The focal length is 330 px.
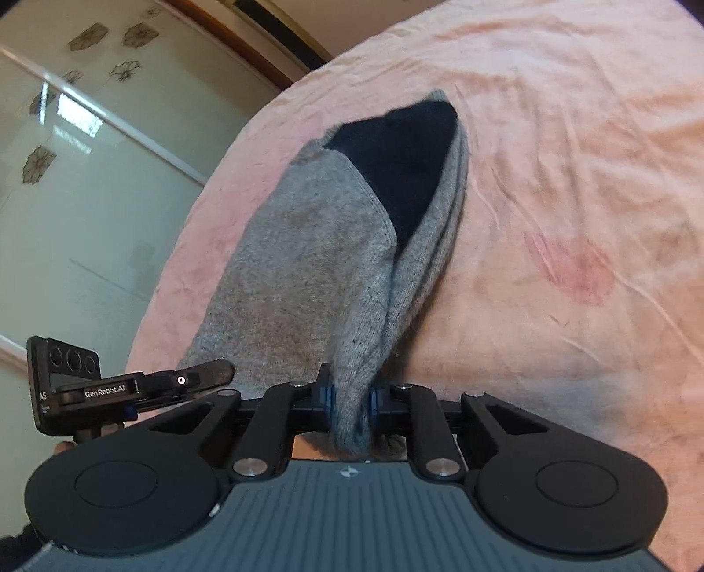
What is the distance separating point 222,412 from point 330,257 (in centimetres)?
13.2

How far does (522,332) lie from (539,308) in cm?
1.4

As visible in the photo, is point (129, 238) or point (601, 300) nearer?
point (601, 300)

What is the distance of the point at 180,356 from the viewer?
376 mm

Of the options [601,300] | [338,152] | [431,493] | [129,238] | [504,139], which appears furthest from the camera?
[129,238]

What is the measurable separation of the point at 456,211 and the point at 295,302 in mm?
113

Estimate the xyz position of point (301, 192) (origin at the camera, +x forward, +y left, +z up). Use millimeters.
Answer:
(256, 37, 83)

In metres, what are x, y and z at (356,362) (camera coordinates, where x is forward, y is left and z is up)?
(0.119, -0.004, -0.025)

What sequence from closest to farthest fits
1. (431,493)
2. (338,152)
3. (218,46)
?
(431,493) → (338,152) → (218,46)

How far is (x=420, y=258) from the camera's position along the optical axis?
164 millimetres

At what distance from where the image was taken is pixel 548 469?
0.049 meters

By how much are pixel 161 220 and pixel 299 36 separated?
33.89 inches

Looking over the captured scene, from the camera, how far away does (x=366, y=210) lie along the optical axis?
0.639ft

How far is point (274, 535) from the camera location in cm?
4.0

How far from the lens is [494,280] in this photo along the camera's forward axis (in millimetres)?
154

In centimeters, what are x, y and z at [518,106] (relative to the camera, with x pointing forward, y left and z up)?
(18.7, -12.5, 13.7)

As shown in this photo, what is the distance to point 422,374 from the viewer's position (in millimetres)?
155

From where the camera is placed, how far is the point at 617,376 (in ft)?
0.306

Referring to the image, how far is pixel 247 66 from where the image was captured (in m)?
1.250

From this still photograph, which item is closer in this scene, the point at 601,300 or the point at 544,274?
the point at 601,300

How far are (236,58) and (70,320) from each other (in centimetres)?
133.3

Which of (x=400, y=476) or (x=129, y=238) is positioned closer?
(x=400, y=476)
